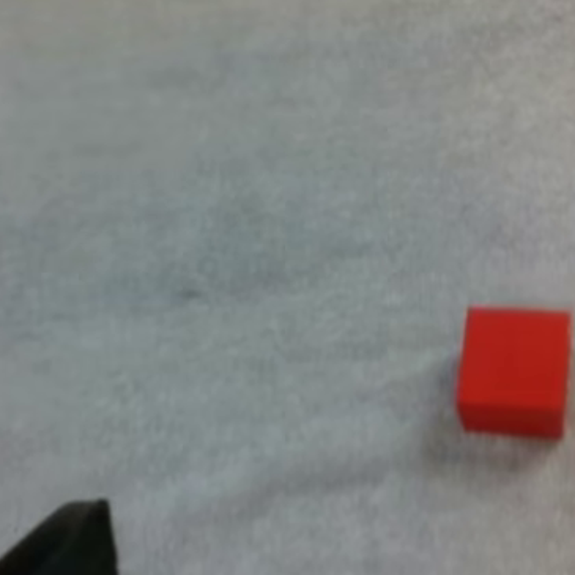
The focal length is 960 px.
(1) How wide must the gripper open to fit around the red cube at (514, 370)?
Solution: About 4.1 centimetres across.
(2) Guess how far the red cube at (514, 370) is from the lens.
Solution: It's roughly 36.1 centimetres from the lens.
